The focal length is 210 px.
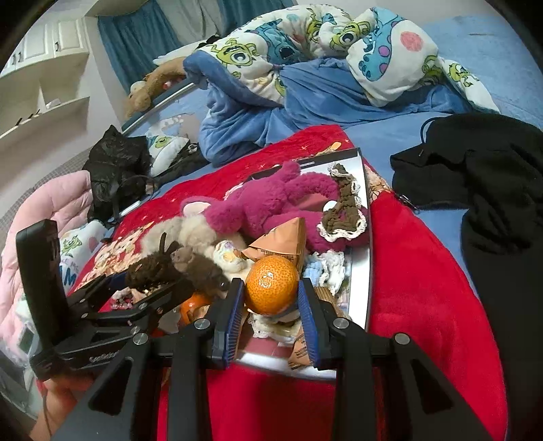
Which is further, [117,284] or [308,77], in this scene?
[308,77]

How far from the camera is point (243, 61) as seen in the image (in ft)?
1.883

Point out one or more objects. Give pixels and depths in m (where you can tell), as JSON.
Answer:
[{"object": "black knitted garment", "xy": [492, 176]}, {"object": "magenta plush bear", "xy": [272, 204], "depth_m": 0.214}, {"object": "round orange mandarin", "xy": [272, 283], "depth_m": 0.114}, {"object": "red plush blanket", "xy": [407, 271], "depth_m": 0.149}]

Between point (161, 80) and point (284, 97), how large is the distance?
3.046 ft

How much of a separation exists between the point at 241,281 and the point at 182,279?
0.218ft

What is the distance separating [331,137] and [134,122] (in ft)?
4.593

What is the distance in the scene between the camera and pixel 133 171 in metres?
1.004

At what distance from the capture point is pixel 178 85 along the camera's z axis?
0.981 metres

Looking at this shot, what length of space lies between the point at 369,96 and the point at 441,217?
59.4cm

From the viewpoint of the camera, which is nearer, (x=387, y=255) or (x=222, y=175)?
(x=387, y=255)

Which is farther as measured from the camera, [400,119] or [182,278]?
[400,119]

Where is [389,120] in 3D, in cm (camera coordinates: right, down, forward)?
(36.6, -33.6, 50.3)

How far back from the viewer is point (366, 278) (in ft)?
0.537

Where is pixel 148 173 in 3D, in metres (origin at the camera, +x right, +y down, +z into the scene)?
(-0.741, -0.347, 1.086)

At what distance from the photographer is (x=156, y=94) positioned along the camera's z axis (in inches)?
40.21

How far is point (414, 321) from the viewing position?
0.376 ft

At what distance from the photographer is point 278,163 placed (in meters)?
0.495

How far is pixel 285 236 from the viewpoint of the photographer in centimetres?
14.5
